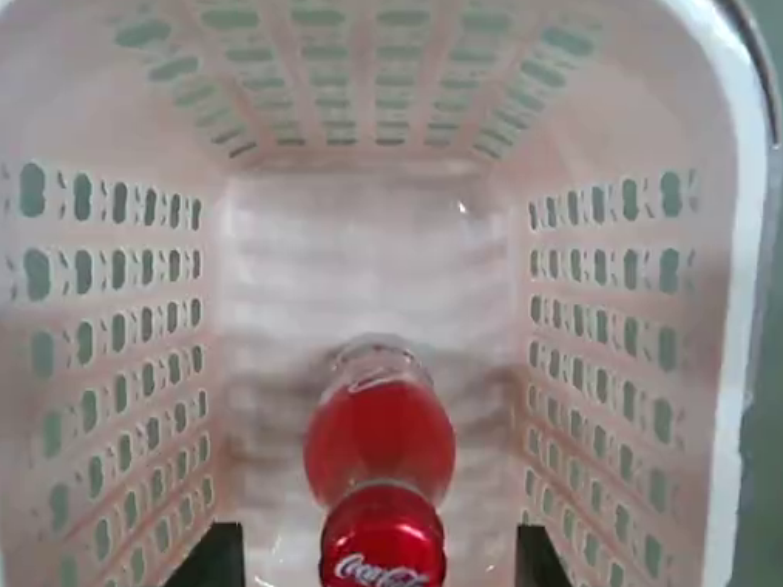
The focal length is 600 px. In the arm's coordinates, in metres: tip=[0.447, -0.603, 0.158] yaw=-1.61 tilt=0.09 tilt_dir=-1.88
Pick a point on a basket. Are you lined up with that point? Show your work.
Basket: at (104, 113)
Going straight down, the gripper lands at: (381, 544)
Error right in the picture ≈ -0.078 m
Error up in the picture ≈ 0.115 m
Picture right, in the arm's axes = (cos(yaw), sin(yaw)) = (cos(-1.61), sin(-1.61)) = (-0.039, -0.999)
Picture up, in the arm's axes = (-sin(yaw), cos(yaw)) = (0.999, -0.039)
Move = error right * picture right + error up * picture up = -0.078 * (-0.039, -0.999) + 0.115 * (0.999, -0.039) = (0.118, 0.073) m
New position = tip + move = (0.447, -0.603) + (0.118, 0.073) = (0.565, -0.530) m
Distance to move = sqrt(0.118^2 + 0.073^2) = 0.139 m
Lined up (within 0.02 m)? 0.139 >= 0.02, so no
